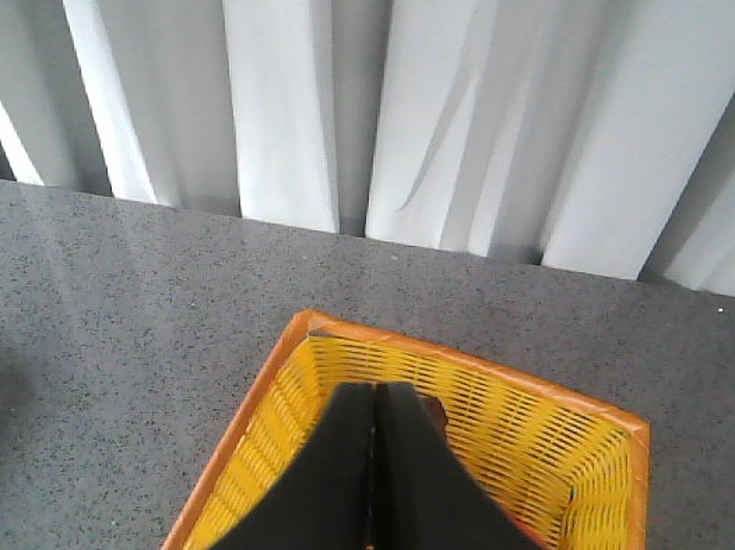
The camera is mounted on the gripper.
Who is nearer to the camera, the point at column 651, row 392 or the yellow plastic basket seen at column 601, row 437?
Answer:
yellow plastic basket seen at column 601, row 437
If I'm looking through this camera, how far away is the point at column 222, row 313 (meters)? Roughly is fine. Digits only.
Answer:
0.63
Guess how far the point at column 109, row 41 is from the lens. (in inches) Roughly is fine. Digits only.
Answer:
22
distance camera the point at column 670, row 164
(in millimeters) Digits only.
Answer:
565
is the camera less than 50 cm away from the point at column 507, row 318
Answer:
No.
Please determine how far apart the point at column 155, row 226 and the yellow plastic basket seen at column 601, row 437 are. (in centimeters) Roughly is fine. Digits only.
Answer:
46
